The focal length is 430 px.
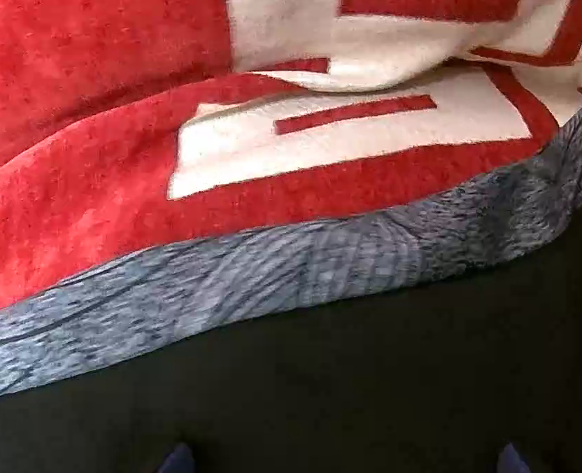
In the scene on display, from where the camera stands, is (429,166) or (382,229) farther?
(429,166)

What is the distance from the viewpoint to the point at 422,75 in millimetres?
211

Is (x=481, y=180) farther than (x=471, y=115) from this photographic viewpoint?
No

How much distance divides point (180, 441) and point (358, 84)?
0.169m

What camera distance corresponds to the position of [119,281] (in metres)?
0.126

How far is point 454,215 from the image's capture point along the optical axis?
0.423ft

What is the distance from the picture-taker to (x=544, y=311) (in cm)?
11.7

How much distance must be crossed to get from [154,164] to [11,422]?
4.68 inches

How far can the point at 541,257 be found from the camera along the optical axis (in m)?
0.126

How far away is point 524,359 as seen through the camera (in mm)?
110

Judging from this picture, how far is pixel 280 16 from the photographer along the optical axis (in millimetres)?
162

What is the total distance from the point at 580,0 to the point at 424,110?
0.338ft

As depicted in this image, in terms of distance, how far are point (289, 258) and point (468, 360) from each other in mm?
60

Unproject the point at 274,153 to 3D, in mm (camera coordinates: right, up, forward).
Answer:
(-7, 35, 181)

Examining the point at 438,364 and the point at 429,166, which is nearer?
the point at 438,364

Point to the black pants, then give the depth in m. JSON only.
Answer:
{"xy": [413, 394], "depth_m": 0.108}

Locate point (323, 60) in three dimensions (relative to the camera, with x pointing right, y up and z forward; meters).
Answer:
(0.013, 0.085, 0.193)

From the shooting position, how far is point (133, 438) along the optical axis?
0.348ft
